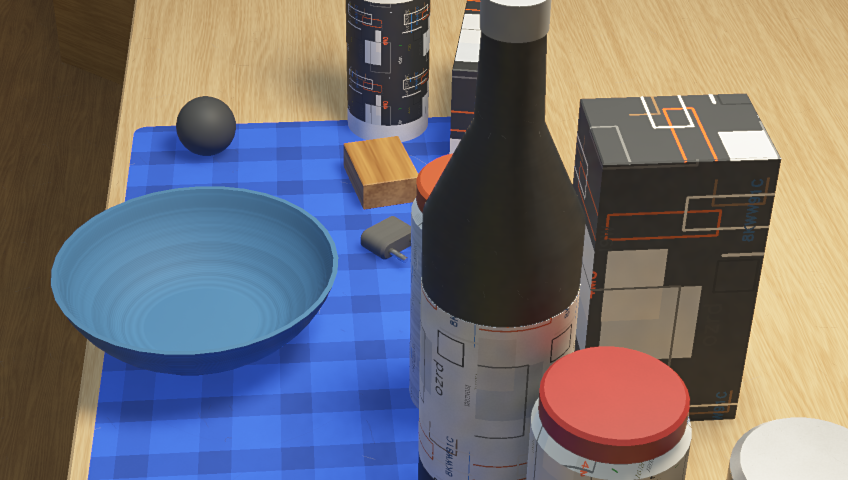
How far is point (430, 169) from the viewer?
0.796 metres

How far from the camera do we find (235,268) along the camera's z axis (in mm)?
960

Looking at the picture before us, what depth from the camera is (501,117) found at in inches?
25.66

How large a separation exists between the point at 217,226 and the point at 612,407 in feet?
1.226

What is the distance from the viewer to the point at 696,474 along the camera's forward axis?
827mm

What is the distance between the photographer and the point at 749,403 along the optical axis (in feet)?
2.874

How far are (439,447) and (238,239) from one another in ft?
0.892

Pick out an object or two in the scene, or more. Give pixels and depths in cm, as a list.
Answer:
- box [675,234]: 78.3 cm
- block [380,172]: 103.5 cm

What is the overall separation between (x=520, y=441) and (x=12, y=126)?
6.079 feet

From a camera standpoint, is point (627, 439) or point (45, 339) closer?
point (627, 439)

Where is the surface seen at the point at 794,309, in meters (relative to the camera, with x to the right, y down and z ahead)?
(0.234, 0.044, 0.950)

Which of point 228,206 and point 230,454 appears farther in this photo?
point 228,206

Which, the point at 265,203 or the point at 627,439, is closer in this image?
the point at 627,439

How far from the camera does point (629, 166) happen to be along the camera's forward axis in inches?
29.78

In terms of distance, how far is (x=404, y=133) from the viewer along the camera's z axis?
110.4cm

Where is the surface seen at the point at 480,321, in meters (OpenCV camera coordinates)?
(0.026, 0.037, 0.689)

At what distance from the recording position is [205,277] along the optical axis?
0.959 m

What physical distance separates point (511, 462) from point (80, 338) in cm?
134.0
